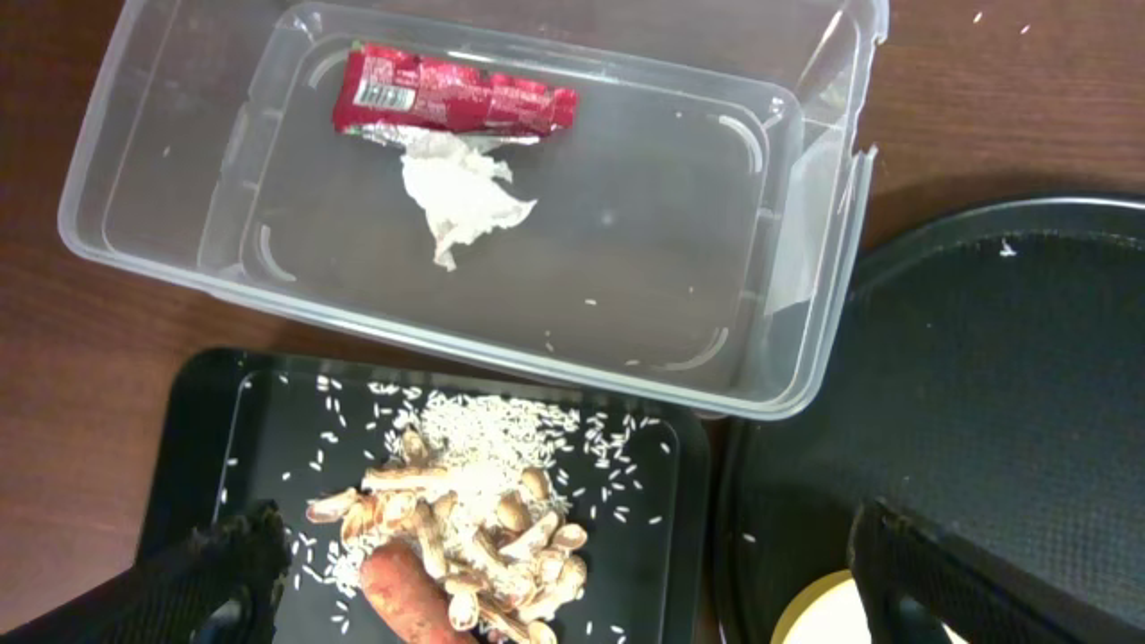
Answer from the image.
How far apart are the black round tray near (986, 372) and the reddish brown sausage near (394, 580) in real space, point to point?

That's roughly 323 mm.

